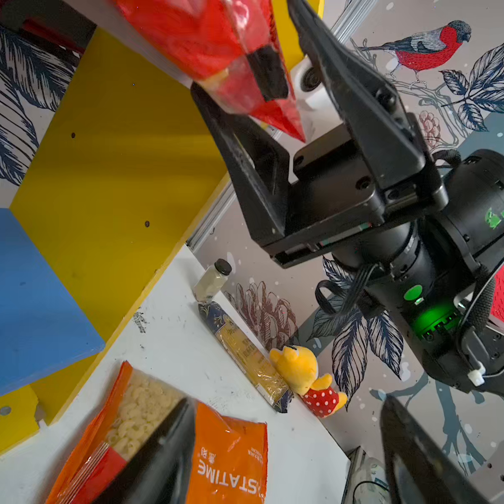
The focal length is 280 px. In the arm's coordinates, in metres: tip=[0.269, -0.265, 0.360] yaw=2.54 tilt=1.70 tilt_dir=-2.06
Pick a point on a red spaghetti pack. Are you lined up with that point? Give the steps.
Red spaghetti pack: pixel (235, 55)
Spot straight below the gripper: below the image
Gap right in the image ~ -0.081 m
Gap up in the image ~ 0.038 m
Image right, in the arm's axes = (cos(yaw), sin(yaw)) = (cos(2.54), sin(2.54)) = (-0.824, 0.566)
Image up, in the arm's axes = (-sin(yaw), cos(yaw)) = (-0.566, -0.824)
Move = gap right * image right + gap up * image up = -0.081 * (-0.824, 0.566) + 0.038 * (-0.566, -0.824) = (0.045, -0.077) m
New position = tip + move = (0.269, -0.265) + (0.045, -0.077) = (0.314, -0.342) m
Distance to move = sqrt(0.045**2 + (-0.077)**2) = 0.089 m
Lined up (within 0.02 m)? 0.089 >= 0.02, so no
